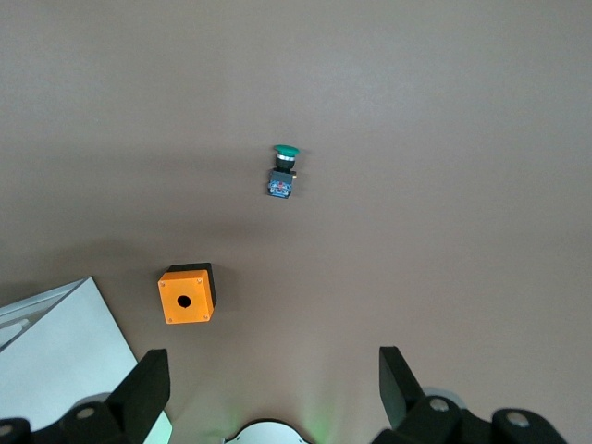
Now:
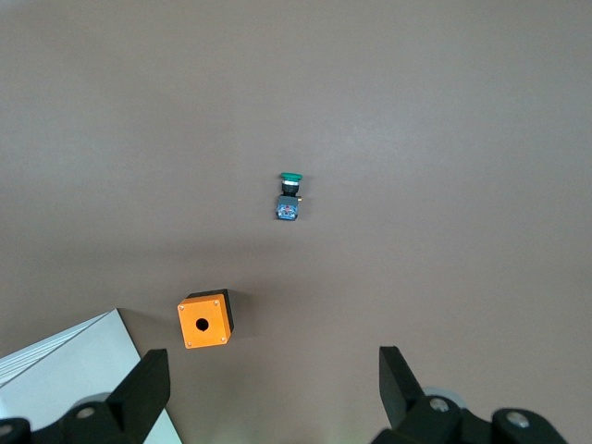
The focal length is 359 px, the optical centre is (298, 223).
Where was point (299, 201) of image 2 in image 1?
[293, 178]
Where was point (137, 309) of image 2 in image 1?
[113, 277]
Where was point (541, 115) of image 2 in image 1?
[563, 103]
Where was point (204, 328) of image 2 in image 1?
[186, 305]
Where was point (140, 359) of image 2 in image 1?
[117, 327]
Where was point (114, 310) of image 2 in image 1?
[89, 278]
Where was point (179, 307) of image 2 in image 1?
[160, 282]
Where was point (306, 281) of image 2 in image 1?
[295, 260]
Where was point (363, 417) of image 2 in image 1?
[339, 389]
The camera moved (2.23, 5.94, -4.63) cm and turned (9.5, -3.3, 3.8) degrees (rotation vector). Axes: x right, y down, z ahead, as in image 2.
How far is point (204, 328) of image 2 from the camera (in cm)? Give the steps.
Same point in image 1: (186, 305)
Lens distortion: small
With the camera's turn undone = (186, 305) rotated by (-9.5, 3.3, -3.8) degrees = (211, 376)
Shift in y = 376 - 328 = 48 px
Pixels from centre = 376 - 223 = 153 px
Depth = (focal length * move down - pixels from centre * move ahead) / shift = (359 * 5.94 - 153 * (-4.63)) / 48 = (2132.46 - (-708.39)) / 48 = 2840.85 / 48 = 59.2 cm
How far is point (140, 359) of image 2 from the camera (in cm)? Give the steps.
Same point in image 1: (117, 327)
Lens distortion: small
With the camera's turn undone = (117, 327) rotated by (-9.5, 3.3, -3.8) degrees = (141, 403)
Shift in y = 403 - 359 = 44 px
Pixels from centre = 403 - 223 = 180 px
Depth = (focal length * move down - pixels from centre * move ahead) / shift = (359 * 5.94 - 180 * (-4.63)) / 44 = (2132.46 - (-833.4)) / 44 = 2965.86 / 44 = 67.4 cm
